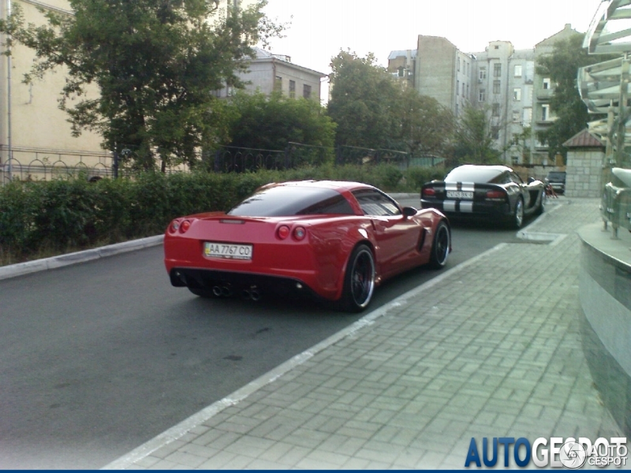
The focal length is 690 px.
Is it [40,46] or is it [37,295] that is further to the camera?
[40,46]

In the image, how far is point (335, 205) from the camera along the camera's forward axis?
7.63 m

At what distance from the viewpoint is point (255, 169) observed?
18297 millimetres

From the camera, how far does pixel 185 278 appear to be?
7199mm

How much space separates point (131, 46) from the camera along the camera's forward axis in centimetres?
1558

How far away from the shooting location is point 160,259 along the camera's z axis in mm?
10477

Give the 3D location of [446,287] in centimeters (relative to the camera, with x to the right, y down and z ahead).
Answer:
(162, 63, 851)

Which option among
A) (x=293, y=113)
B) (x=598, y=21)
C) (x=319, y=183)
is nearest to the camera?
(x=598, y=21)

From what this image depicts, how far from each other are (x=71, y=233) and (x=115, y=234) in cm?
115

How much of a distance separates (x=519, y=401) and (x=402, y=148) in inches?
1940

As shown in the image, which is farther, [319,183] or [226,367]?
[319,183]

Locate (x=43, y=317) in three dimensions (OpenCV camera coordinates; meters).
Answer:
(-2.73, 0.81, 6.89)

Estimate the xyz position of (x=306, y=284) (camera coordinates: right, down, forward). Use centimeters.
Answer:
(-9, 45, 656)

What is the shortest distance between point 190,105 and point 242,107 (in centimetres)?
1263

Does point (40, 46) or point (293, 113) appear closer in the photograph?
point (40, 46)

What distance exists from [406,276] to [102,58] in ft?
31.7

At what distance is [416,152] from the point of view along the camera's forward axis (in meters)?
56.7

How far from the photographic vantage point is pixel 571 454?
3.83m

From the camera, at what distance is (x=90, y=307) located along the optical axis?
732 centimetres

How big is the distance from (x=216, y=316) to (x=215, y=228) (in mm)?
886

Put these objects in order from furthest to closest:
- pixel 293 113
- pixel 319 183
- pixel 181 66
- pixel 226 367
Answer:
pixel 293 113
pixel 181 66
pixel 319 183
pixel 226 367

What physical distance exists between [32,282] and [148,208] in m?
3.99

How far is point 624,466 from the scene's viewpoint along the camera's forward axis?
3.71 m
